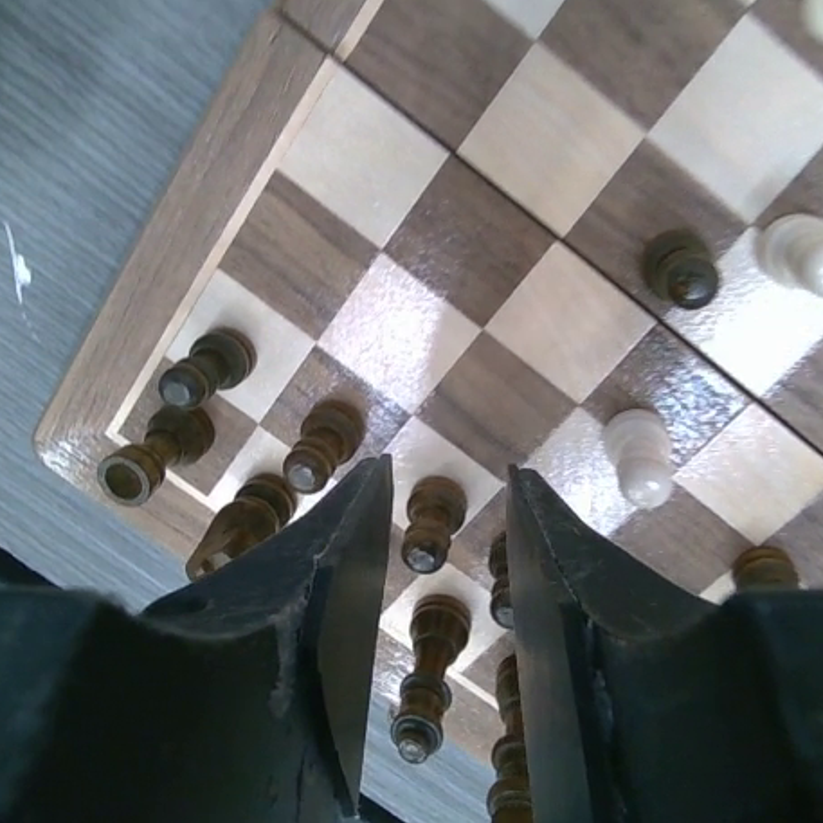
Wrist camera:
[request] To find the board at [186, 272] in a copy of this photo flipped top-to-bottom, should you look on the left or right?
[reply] Left
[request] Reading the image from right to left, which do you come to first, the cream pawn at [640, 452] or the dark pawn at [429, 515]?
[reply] The cream pawn
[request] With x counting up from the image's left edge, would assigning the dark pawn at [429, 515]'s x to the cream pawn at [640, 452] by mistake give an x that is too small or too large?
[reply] Too small
